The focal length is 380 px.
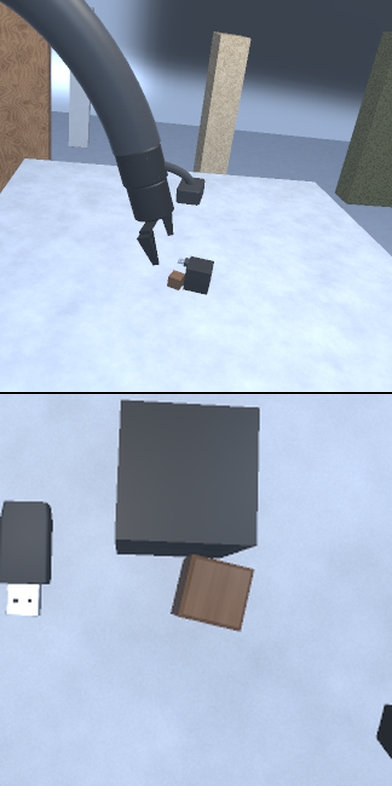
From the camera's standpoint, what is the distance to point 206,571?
0.427 feet

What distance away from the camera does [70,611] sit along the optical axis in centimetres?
14.2

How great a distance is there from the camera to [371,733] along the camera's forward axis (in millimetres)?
166

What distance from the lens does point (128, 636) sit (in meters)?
0.146

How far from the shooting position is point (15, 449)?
0.137m

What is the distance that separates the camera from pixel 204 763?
15.2 centimetres

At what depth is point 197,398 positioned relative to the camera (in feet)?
0.500

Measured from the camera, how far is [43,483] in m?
0.139
